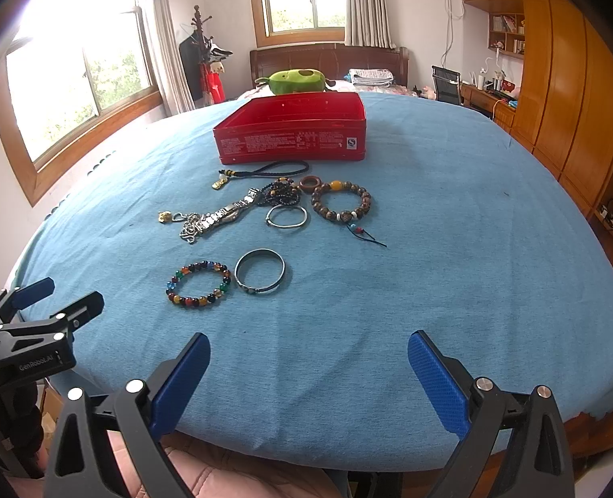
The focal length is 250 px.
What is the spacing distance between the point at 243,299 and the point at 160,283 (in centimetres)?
10.5

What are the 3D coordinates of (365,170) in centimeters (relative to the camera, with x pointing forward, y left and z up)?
(34.1, -8.6, 11.6)

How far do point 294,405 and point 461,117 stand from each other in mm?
830

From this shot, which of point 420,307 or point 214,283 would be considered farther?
point 214,283

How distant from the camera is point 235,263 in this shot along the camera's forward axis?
242 mm

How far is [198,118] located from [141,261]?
0.675 meters

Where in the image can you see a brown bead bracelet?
(340, 200)

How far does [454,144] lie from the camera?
1.361 feet

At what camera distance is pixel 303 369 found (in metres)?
0.166

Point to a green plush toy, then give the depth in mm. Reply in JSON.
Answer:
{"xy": [296, 80], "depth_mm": 643}

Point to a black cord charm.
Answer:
[265,170]

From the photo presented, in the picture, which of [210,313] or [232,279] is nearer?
[210,313]

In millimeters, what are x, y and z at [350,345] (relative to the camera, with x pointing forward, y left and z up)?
(176, -34, -74)

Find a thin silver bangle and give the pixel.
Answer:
(287, 216)

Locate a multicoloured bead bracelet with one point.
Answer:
(198, 284)

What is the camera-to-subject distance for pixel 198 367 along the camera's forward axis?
0.090 m

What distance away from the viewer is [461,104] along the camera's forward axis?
5.405 ft

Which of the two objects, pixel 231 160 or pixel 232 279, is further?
pixel 231 160

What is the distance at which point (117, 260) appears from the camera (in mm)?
264

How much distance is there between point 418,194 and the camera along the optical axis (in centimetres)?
29.8

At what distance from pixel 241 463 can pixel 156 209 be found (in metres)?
0.354

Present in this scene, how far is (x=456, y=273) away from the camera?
0.689 feet
